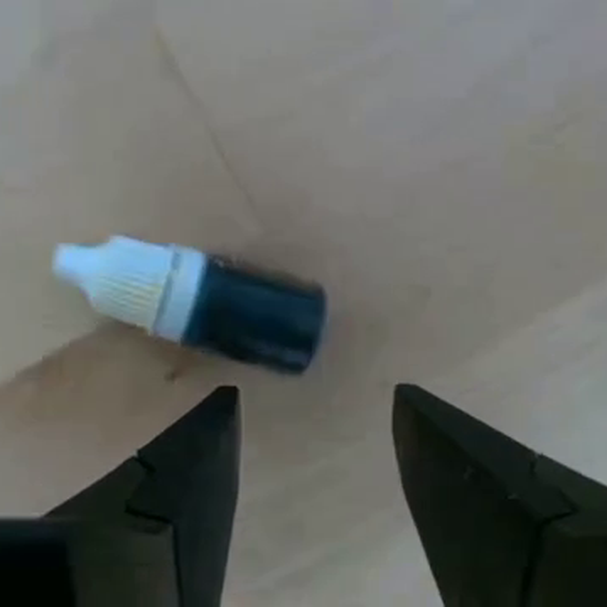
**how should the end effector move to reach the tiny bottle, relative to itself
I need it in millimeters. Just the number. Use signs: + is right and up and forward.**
-21, +23, -5

